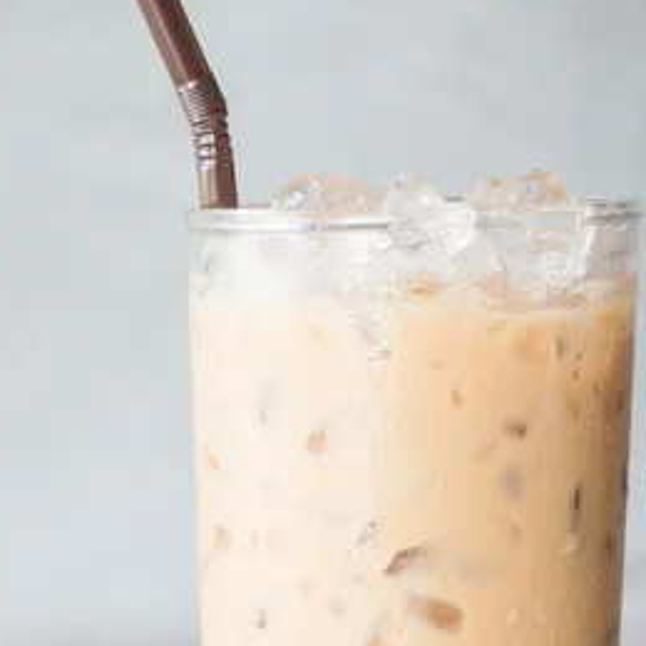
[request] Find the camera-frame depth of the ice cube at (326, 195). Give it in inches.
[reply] It's roughly 15.1 inches from the lens.
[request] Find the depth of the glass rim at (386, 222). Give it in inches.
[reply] It's roughly 14.3 inches from the lens.
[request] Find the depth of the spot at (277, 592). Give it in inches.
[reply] It's roughly 15.0 inches from the lens.
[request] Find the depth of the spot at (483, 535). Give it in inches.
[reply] It's roughly 14.6 inches from the lens.
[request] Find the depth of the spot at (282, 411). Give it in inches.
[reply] It's roughly 14.7 inches from the lens.
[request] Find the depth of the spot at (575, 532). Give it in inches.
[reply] It's roughly 14.9 inches from the lens.
